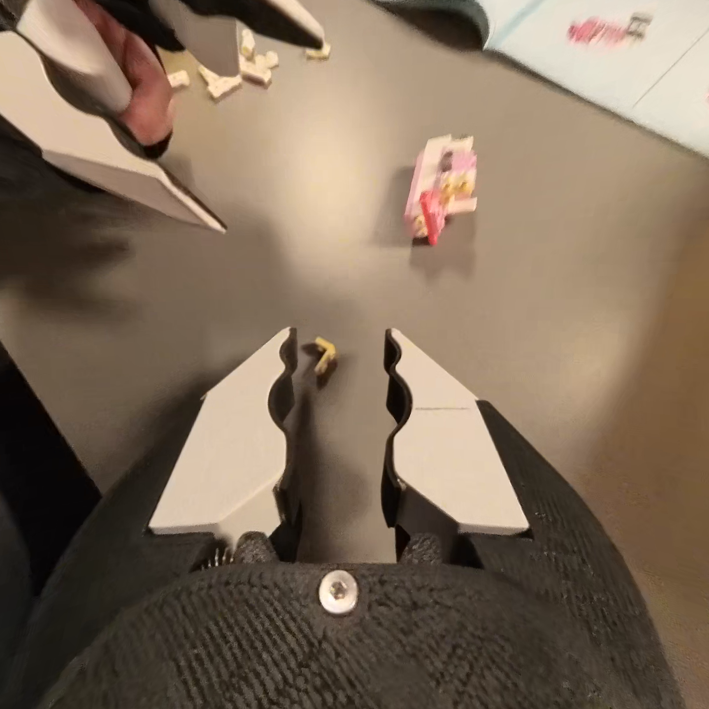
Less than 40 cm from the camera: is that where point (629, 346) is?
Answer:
Yes.
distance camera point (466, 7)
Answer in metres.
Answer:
0.226 m.
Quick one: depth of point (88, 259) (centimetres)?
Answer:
20.3 cm.
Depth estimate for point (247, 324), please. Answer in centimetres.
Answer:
18.2 cm.
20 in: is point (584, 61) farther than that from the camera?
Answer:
No.
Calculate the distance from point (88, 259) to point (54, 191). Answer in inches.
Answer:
2.8 in.
